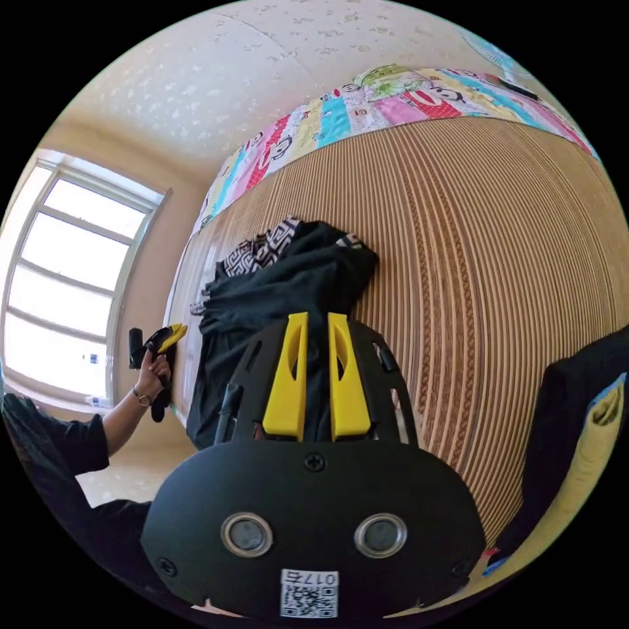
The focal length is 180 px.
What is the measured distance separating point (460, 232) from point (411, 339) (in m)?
0.166

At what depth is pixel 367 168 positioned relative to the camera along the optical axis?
290mm

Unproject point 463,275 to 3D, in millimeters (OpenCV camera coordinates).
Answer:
(185, -57, 178)

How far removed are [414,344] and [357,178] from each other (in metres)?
0.333

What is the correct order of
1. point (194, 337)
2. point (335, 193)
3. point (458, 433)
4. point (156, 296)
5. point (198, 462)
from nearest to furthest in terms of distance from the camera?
1. point (198, 462)
2. point (458, 433)
3. point (335, 193)
4. point (194, 337)
5. point (156, 296)

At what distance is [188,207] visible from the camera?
114.9 cm

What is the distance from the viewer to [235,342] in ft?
1.227

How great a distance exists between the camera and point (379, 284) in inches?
9.38

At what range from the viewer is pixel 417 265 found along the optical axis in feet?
0.703

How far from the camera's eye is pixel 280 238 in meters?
0.351

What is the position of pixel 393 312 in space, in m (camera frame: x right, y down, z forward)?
(0.101, -0.012, 0.221)

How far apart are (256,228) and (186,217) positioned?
4.237ft

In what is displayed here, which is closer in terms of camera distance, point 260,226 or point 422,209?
point 422,209

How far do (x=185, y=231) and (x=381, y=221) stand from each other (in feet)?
5.169

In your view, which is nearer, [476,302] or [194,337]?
[476,302]

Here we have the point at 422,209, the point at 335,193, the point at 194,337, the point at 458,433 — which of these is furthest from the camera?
the point at 194,337

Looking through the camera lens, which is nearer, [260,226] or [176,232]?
[260,226]

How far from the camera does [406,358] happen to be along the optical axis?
0.659ft

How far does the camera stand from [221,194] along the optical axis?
0.746 m

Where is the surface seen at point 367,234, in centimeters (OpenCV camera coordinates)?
(8.5, -13.6, 26.3)

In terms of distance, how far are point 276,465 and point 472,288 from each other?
0.252 meters

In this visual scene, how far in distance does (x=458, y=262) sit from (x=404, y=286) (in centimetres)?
8.0

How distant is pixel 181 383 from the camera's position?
544 millimetres
